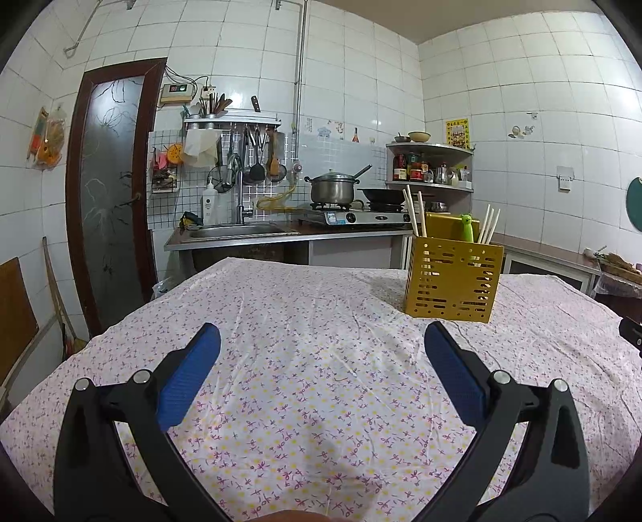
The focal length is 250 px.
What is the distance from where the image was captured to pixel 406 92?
188.4 cm

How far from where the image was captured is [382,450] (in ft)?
0.479

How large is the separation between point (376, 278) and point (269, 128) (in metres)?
1.271

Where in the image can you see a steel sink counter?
(241, 233)

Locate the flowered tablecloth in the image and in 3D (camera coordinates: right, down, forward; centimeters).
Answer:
(305,321), at (-2.3, 9.4, 34.8)

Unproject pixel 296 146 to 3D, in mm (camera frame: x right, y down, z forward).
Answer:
(-157, -711, 1491)

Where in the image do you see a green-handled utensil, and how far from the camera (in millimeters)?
[467,226], 376 millimeters

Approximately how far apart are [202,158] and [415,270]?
1259mm

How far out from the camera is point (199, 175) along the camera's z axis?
1.309 metres

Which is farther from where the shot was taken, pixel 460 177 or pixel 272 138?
pixel 460 177

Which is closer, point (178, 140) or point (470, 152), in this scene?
point (178, 140)

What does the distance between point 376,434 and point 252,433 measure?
0.103 metres

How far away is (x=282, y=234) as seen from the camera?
3.479ft

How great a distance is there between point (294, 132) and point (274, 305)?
56.65 inches

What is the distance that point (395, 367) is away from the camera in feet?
0.830

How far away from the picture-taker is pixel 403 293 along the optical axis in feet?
1.517

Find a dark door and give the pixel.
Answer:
(107, 192)

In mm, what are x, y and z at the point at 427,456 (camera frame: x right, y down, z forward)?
(83, 157, 133)

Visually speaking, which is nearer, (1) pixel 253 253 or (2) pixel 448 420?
(2) pixel 448 420

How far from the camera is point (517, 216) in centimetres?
141.6

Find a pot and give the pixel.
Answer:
[333, 191]

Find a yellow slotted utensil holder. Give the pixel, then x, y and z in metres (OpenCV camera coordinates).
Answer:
(454, 276), at (0.207, 0.031, 0.346)

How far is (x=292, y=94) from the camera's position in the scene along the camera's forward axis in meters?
1.443
